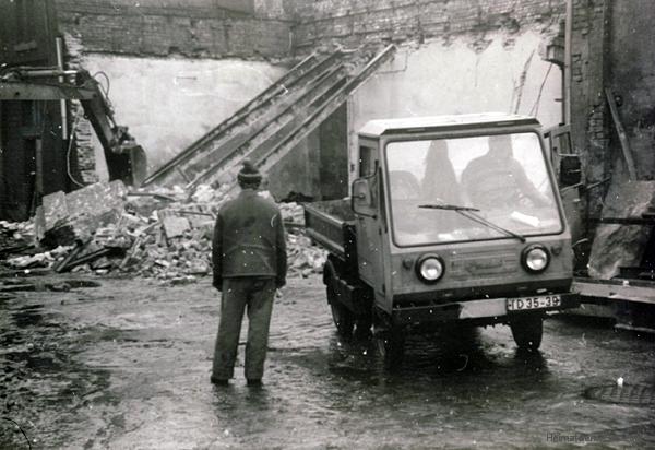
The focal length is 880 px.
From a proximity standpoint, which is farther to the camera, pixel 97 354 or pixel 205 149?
pixel 205 149

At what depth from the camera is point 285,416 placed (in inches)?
260

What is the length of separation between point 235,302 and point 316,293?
527 cm

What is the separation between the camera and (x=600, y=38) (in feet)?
43.3

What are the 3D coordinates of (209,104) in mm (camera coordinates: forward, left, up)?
(21734, 2928, 2982)

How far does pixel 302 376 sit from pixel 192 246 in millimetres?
7856

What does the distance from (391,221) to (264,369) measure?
1.93 m

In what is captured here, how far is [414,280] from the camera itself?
7355 mm

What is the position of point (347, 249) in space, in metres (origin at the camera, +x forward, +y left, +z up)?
(8.82, -0.20, -0.25)

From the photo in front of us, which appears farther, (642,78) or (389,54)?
(389,54)

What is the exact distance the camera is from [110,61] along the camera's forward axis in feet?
67.3

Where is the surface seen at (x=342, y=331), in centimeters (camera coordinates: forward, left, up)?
(964, -16, -117)

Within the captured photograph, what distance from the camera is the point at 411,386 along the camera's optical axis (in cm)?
738

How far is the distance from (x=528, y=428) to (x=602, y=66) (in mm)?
8469

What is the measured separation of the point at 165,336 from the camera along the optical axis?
33.0 ft

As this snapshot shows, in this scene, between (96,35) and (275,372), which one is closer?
(275,372)

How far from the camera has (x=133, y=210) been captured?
17.2m

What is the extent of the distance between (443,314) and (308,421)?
155 centimetres

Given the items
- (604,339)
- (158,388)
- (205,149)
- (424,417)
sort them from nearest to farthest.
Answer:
(424,417), (158,388), (604,339), (205,149)

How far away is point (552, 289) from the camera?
7.62m

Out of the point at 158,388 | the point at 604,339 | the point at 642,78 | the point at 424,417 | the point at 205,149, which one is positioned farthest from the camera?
the point at 205,149

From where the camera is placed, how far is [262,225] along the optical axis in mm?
7555

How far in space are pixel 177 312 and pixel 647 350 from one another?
595cm
